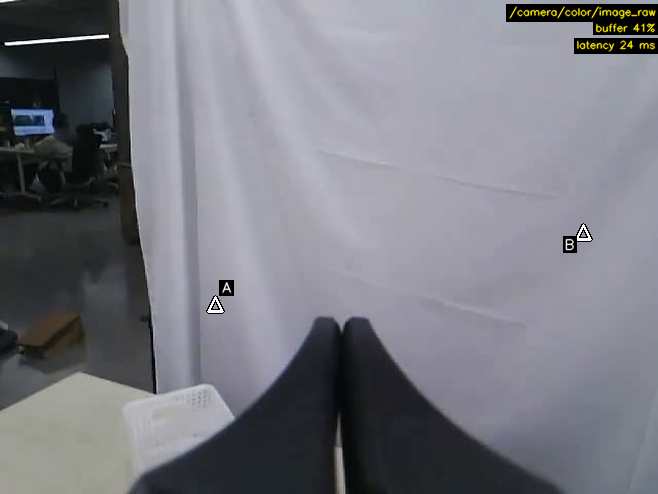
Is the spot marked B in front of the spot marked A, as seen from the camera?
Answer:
yes
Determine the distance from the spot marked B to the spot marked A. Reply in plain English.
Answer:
The real-world distance between the spot marked B and the spot marked A is approximately 31.0in.
